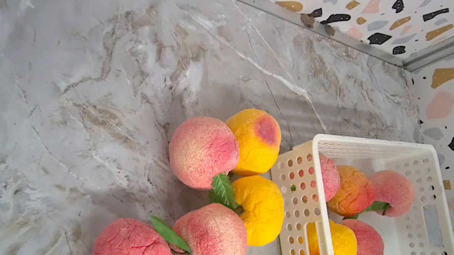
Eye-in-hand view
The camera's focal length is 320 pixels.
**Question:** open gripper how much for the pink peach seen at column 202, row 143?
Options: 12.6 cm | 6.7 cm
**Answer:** 6.7 cm

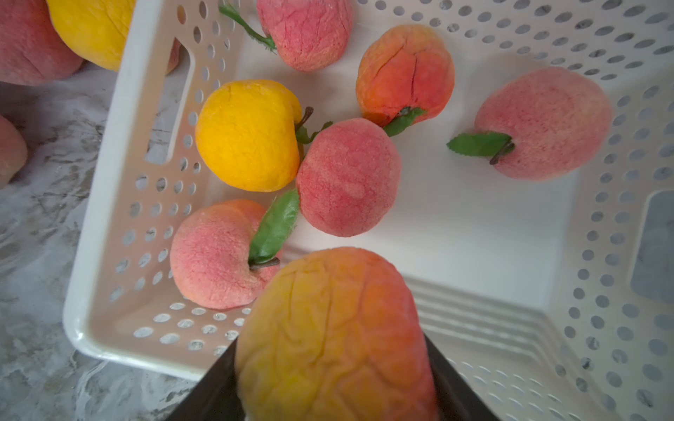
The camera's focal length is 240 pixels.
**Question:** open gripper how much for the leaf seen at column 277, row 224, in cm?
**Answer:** 1.9 cm

